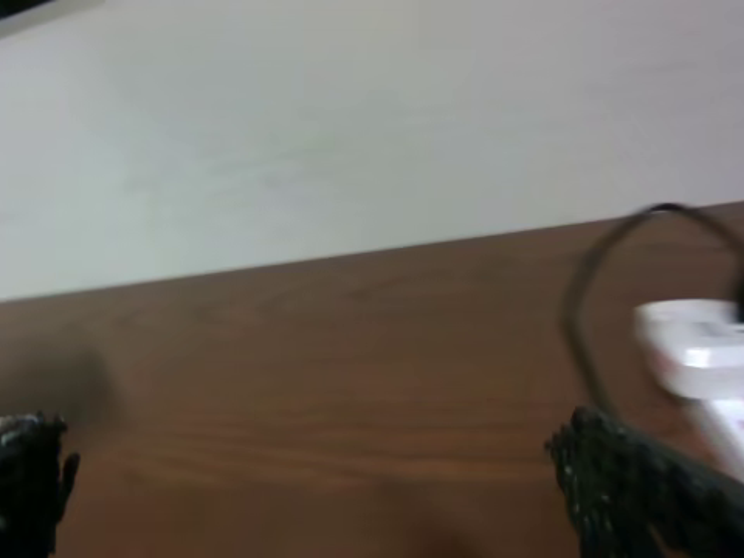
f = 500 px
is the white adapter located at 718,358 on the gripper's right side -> yes
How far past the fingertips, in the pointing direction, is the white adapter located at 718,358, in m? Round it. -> Approx. 0.17 meters.
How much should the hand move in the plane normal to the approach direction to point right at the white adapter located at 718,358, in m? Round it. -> 0.24 meters right and 0.09 meters down.
